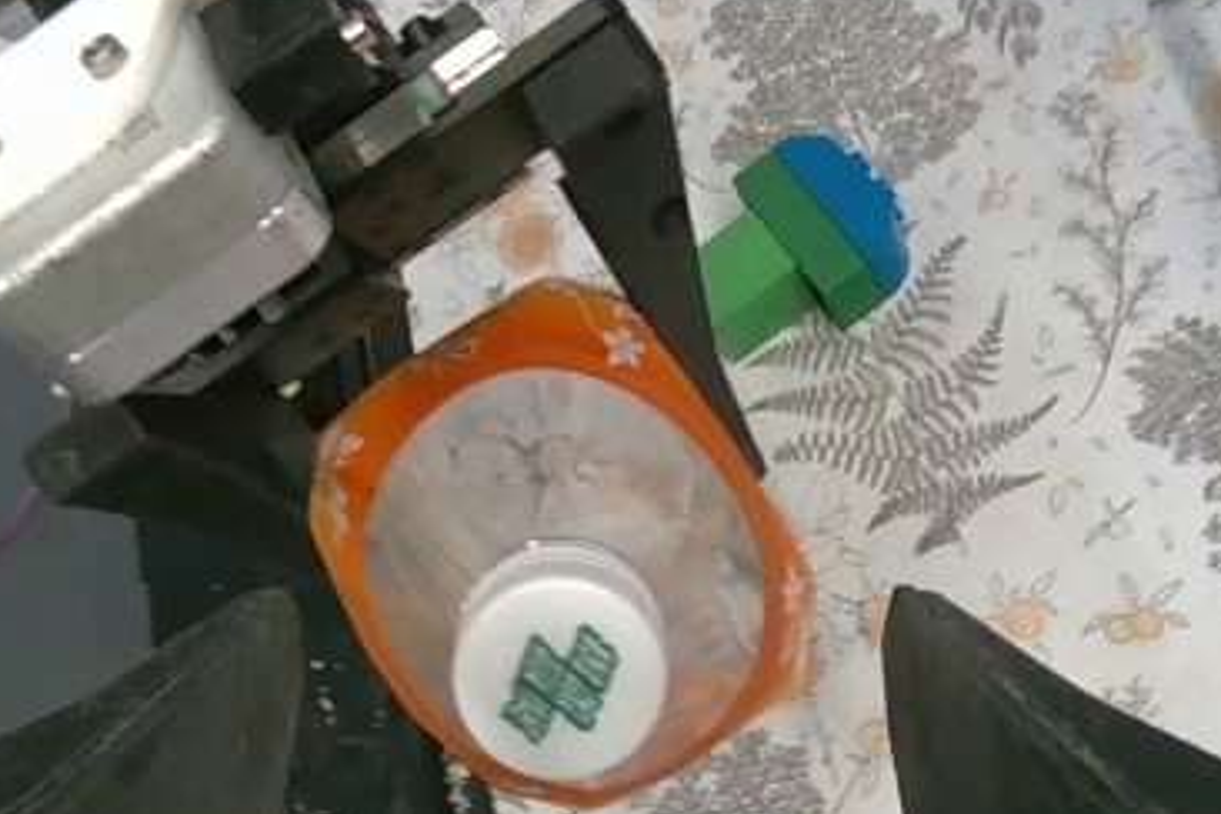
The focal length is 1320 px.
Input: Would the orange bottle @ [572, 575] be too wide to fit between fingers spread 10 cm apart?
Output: no
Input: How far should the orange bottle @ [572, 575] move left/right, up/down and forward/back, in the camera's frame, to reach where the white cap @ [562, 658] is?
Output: 0.1 cm left, 1.1 cm down, 0.0 cm back
